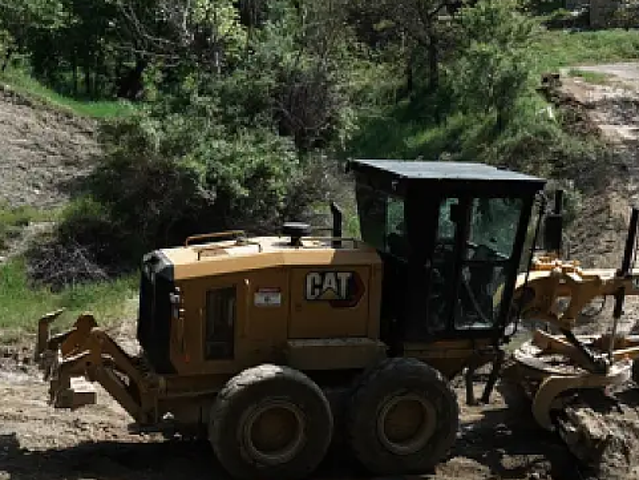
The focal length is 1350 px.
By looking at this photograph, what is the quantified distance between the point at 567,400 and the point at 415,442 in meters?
1.58

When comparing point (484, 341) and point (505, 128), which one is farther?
point (505, 128)

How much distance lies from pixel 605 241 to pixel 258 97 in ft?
22.9

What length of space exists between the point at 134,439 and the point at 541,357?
3943mm

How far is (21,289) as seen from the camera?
756 inches

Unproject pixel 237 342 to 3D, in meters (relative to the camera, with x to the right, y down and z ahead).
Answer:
(-0.70, 0.87, 11.45)

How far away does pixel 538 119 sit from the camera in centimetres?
2433

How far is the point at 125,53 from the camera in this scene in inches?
1380

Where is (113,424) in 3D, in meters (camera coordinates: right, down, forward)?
(-1.99, 1.79, 13.17)

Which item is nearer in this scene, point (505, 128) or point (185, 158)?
point (185, 158)

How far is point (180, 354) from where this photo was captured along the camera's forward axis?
11271mm

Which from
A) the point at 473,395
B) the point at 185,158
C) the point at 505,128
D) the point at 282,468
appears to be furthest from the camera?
the point at 505,128

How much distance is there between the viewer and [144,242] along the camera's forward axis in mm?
20834

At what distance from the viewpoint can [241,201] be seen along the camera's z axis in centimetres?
2100

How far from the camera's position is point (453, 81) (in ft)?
86.0

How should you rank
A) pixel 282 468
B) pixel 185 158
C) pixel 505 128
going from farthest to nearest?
pixel 505 128 > pixel 185 158 > pixel 282 468

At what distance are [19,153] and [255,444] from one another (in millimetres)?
16423

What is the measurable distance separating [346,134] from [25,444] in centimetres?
1369

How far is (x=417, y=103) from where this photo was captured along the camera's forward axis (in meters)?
28.7

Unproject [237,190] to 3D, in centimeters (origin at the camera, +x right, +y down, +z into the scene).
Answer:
(-125, -74, 2063)

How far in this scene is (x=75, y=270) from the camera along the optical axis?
19.7 m

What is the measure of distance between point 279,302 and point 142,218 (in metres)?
9.60

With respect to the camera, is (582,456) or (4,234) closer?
(582,456)
